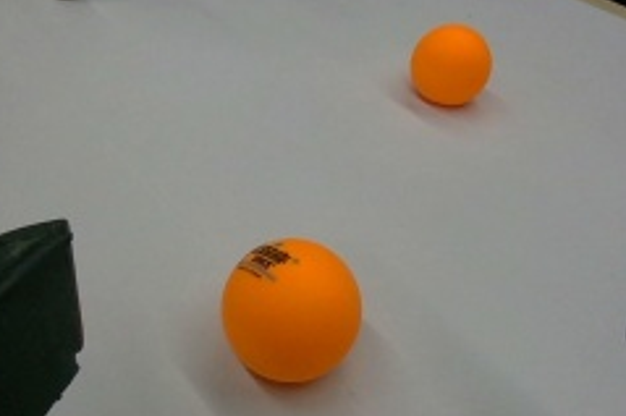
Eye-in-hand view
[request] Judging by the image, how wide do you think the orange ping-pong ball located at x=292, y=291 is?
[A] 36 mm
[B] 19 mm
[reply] A
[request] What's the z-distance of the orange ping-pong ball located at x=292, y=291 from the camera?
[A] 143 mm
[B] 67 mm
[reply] A
